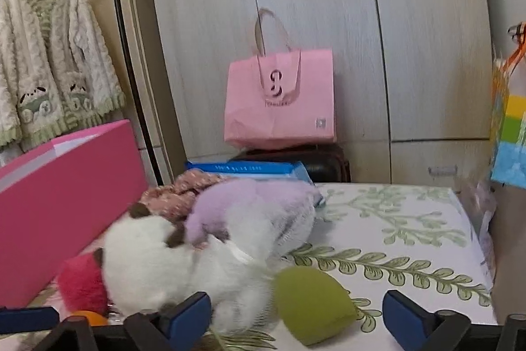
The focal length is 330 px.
From the camera, how far is the pink bag at x=279, y=96? Answer in m. Roughly is fine. Answer: Looks like 0.85 m.
Teleop here, how wide is the green sponge so I can set the jaws? Answer in m. Roughly is fine. Answer: Roughly 0.04 m.
Which has the larger depth value, the black suitcase or the box at x=54, y=217? Answer: The black suitcase is farther.
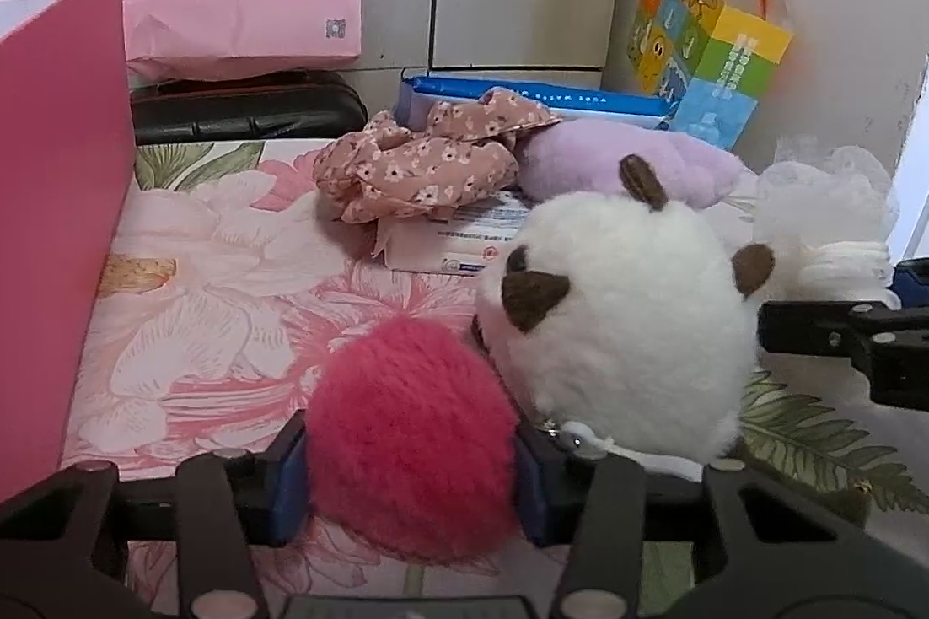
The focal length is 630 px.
From the camera, how far is the fluffy pink pom-pom? Answer in m. Roughly is fine. Answer: Looks like 0.13 m.
Teleop here, how wide is the fluffy pink pom-pom so I can set the jaws? Answer in m. Roughly is fine. Answer: Roughly 0.04 m.
